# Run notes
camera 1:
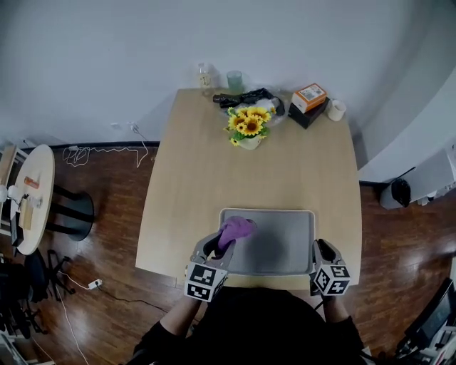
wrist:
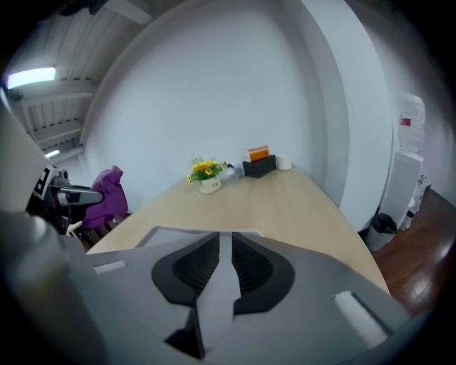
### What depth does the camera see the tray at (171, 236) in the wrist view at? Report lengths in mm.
307

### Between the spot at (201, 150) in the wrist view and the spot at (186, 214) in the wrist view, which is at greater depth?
spot at (201, 150) in the wrist view

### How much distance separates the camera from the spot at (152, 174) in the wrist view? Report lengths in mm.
1141

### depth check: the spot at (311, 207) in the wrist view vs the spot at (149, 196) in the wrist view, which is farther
spot at (149, 196) in the wrist view

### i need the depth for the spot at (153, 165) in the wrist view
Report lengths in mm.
1085

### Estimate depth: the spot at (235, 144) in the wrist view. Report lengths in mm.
818

